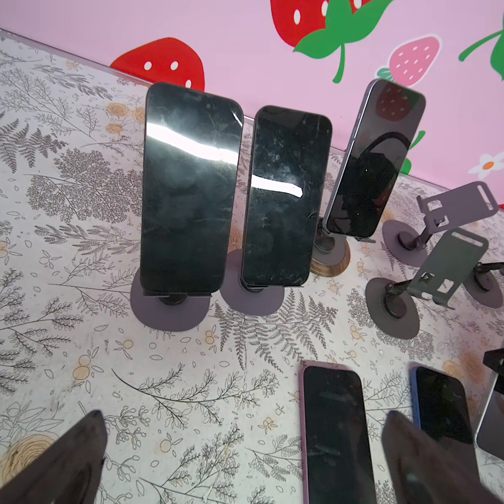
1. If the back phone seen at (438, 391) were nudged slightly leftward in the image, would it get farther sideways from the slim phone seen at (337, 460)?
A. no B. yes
A
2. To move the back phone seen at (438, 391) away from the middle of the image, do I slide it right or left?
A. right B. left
A
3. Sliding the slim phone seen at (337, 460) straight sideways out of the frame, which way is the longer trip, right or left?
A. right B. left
B
